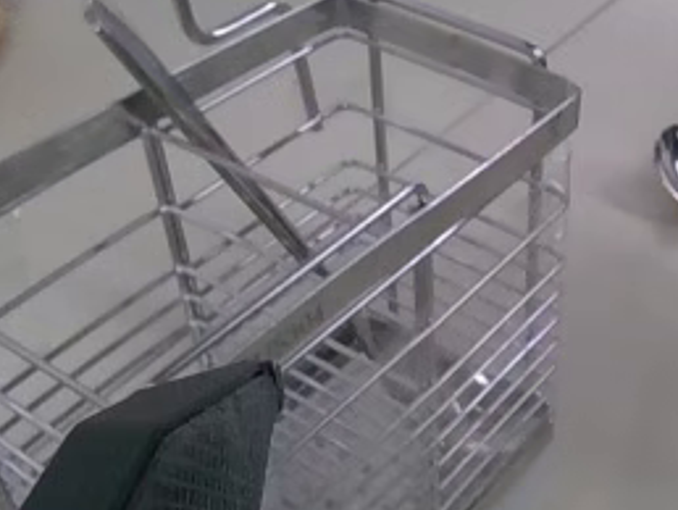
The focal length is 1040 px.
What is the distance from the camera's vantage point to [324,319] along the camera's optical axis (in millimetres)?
197

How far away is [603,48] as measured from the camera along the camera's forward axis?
531 millimetres

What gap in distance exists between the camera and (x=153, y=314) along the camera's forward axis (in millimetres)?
378

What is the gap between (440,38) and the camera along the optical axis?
27.1cm

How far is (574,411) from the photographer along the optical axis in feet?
1.105

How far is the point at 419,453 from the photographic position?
26.1 cm

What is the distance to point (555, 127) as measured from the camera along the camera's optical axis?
240 mm

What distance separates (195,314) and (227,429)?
20.0 cm

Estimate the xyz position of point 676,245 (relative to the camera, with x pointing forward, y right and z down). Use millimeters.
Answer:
(395, 132, -4)

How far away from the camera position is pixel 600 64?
517 mm

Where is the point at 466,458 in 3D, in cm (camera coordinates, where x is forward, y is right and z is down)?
(28.4, 3.5, 5.7)

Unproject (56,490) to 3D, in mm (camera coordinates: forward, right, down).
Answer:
(73, -19, 16)

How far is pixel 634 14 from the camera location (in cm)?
56.1
